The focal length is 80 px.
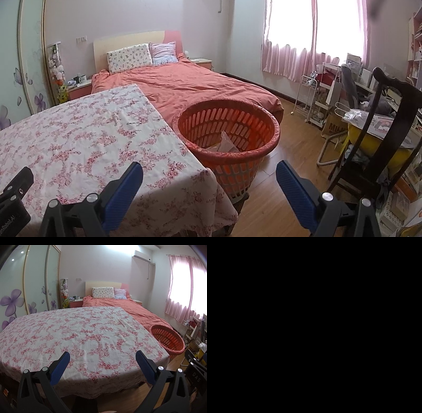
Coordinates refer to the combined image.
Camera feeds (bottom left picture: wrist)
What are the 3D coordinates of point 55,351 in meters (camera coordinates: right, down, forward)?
(-0.167, 0.077, 0.236)

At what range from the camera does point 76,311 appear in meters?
0.570

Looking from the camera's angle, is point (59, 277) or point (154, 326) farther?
point (59, 277)

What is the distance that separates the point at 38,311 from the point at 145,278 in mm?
3687

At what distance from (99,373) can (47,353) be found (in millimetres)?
193

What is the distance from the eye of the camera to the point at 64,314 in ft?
1.673

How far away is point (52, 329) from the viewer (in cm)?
35.4

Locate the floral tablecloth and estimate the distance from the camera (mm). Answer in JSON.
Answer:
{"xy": [72, 333], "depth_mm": 335}

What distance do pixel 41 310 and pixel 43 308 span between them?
8.3cm

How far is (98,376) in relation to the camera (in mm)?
178

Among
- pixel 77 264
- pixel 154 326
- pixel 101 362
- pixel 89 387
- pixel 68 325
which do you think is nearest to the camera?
pixel 89 387

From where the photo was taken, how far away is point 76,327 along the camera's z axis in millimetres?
378

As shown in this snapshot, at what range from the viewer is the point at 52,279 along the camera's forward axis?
4.970 feet

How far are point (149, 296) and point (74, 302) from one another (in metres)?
3.056

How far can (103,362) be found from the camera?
0.220 m

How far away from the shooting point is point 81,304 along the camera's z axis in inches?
87.36

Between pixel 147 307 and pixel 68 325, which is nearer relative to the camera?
pixel 68 325

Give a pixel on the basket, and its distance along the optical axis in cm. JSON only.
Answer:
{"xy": [168, 339], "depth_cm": 45.7}

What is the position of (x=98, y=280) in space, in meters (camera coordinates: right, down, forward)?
(-0.163, -1.610, 2.280)
